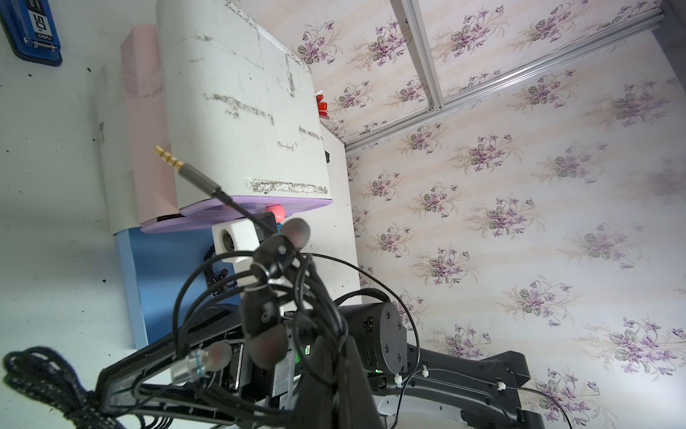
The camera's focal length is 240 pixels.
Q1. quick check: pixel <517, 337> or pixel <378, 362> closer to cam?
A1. Pixel <378, 362>

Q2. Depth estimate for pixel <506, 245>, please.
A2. Approximately 742 mm

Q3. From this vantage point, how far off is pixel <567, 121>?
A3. Approximately 719 mm

